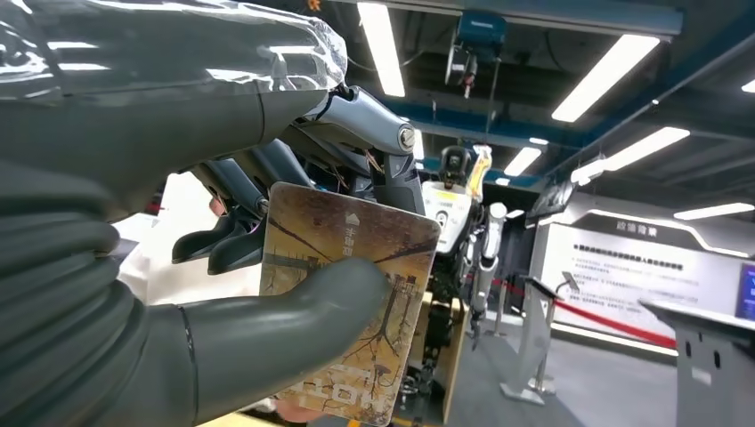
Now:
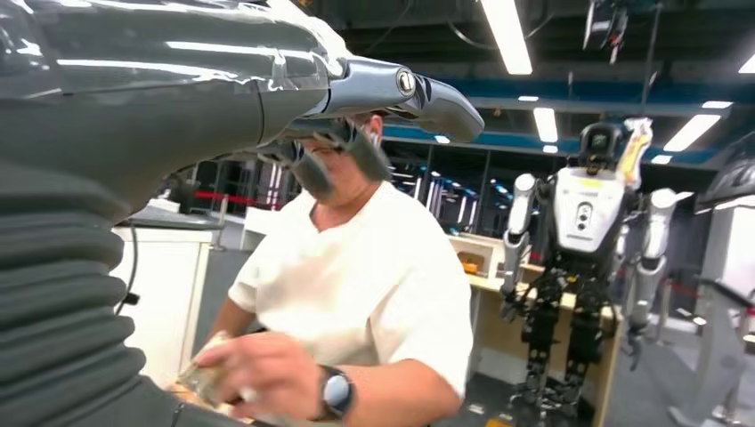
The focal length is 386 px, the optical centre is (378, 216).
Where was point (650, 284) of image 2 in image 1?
[487, 278]
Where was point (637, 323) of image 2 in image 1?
[478, 310]
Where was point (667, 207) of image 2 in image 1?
[500, 218]
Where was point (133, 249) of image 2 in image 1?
hidden
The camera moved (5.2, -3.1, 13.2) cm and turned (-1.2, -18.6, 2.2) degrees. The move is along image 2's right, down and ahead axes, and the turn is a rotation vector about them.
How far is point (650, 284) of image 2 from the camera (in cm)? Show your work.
Same point in image 1: (487, 278)
Lens distortion: small
Corrected for the turn = (487, 278) rotated by (1.2, 18.6, -2.2) degrees = (644, 272)
Parallax in y = 272 - 284 = -12 px
Pixels from centre = 272 - 216 = 56 px
Depth = (focal length * move down - pixels from centre * move ahead) / parallax = (386 * (-3.1) - 56 * 13.2) / (-12) = (-1196.6 - 739.2) / (-12) = -1935.8 / (-12) = 161.3 cm
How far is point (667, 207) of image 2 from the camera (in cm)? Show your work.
Same point in image 1: (500, 218)
Lens distortion: small
Corrected for the turn = (500, 218) rotated by (1.2, 18.6, -2.2) degrees = (660, 201)
Parallax in x = 660 - 667 = -7 px, too small to triangulate
Depth by eye: about 159.1 cm
